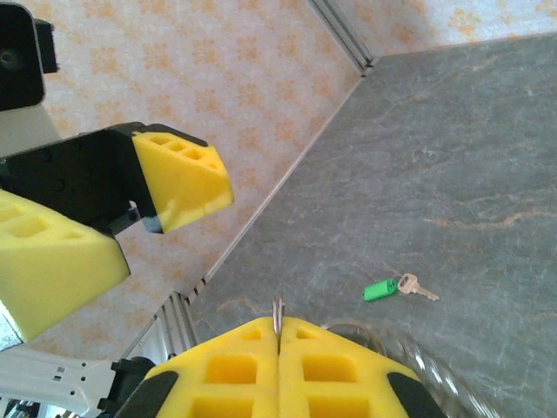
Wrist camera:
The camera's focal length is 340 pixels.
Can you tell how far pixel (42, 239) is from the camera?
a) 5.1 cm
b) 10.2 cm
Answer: b
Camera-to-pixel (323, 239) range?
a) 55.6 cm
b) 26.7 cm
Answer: a
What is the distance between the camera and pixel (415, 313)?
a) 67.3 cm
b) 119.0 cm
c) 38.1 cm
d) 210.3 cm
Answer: c
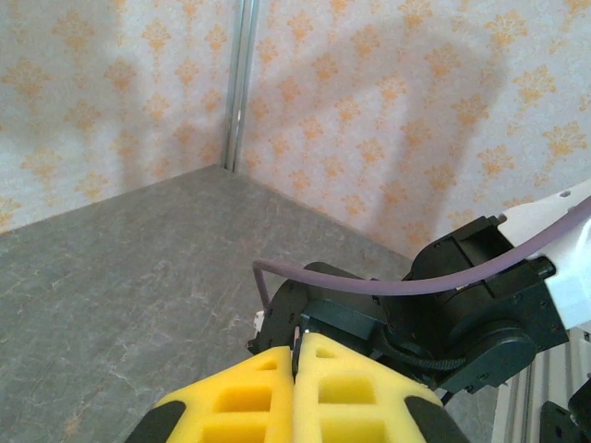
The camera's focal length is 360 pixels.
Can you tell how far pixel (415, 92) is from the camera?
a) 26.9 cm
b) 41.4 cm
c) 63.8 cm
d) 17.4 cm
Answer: c
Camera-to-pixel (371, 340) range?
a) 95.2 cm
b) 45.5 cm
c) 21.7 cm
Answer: c
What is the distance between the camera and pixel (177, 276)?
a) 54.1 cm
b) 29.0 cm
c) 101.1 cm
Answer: a
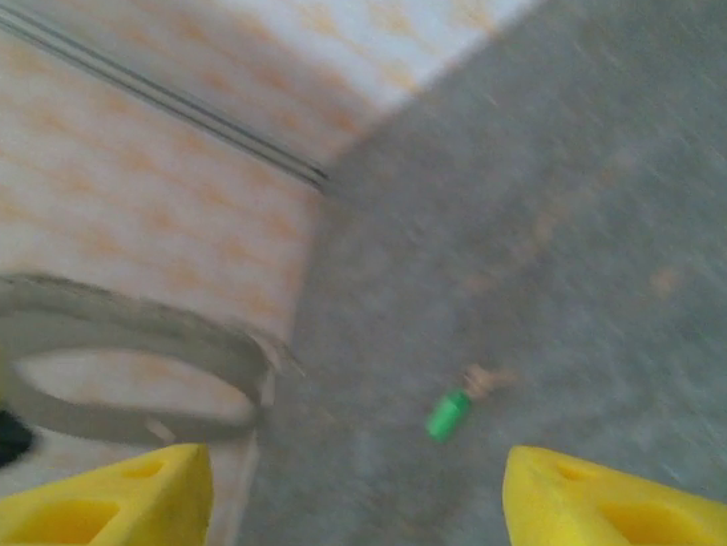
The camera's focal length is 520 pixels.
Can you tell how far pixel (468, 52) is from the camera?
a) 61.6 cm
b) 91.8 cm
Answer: a
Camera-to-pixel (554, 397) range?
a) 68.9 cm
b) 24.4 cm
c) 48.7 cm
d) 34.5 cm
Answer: d
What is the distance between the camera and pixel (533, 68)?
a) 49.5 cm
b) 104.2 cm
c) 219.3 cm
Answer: a
